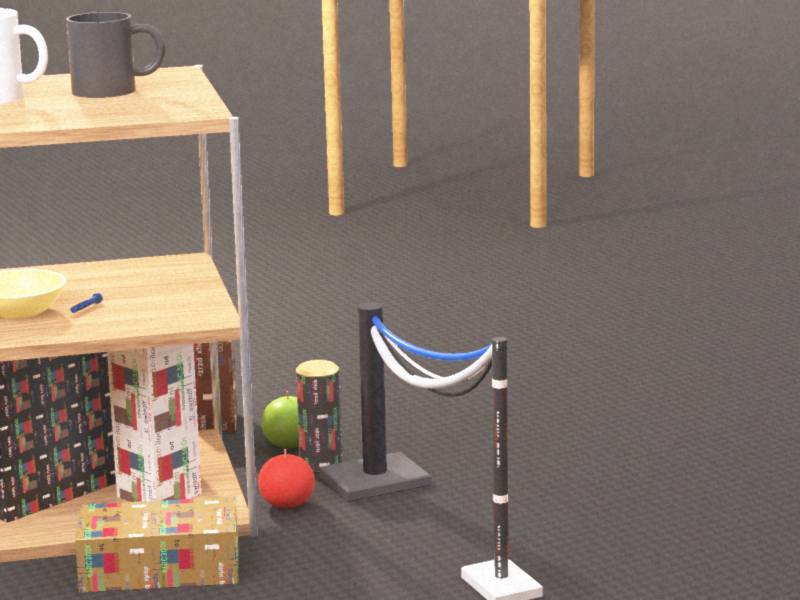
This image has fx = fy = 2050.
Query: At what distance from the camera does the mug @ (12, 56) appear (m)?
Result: about 2.34m
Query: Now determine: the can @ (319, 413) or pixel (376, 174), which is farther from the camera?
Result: pixel (376, 174)
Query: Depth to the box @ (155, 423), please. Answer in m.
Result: about 2.38m
